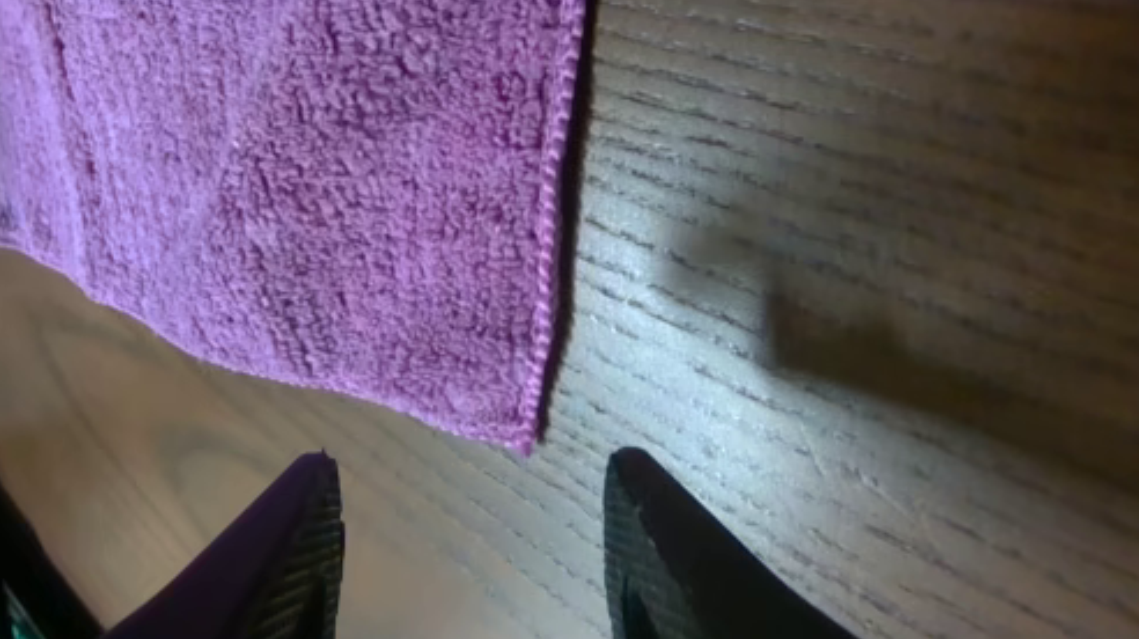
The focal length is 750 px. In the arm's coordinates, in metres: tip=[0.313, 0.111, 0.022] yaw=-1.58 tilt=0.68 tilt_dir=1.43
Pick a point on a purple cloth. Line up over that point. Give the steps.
Purple cloth: pixel (234, 17)
Spot straight below the gripper: (603, 390)
Gap right in the picture ≈ -0.088 m
Gap up in the picture ≈ 0.055 m
Picture right, in the arm's axes = (cos(yaw), sin(yaw)) = (cos(-1.58), sin(-1.58)) = (-0.009, -1.000)
Picture up, in the arm's axes = (-sin(yaw), cos(yaw)) = (1.000, -0.009)
Move = gap right × picture right + gap up × picture up = -0.088 × (-0.009, -1.000) + 0.055 × (1.000, -0.009) = (0.056, 0.088) m
Target = tip + move = (0.313, 0.111) + (0.056, 0.088) = (0.369, 0.199) m
Length of the move = √(0.056² + 0.088²) = 0.104 m
Lined up before moving (within 0.02 m)? 0.104 ≥ 0.02, so no
